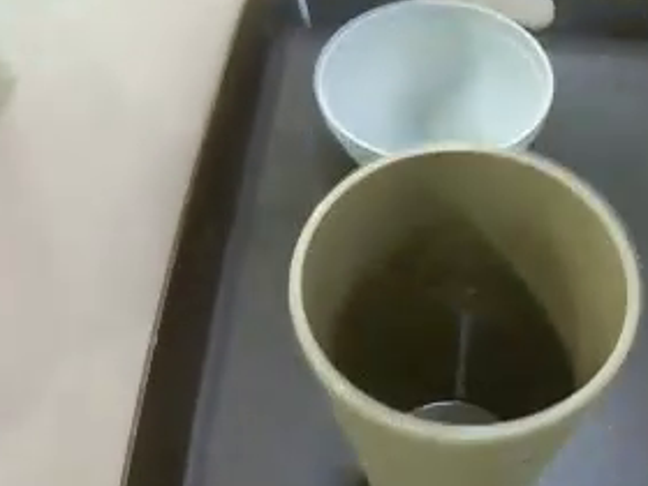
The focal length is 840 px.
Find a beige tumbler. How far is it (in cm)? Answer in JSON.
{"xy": [464, 276], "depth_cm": 27.7}
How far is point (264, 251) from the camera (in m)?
0.403
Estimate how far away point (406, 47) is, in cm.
42.6
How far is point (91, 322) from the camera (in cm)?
38.1
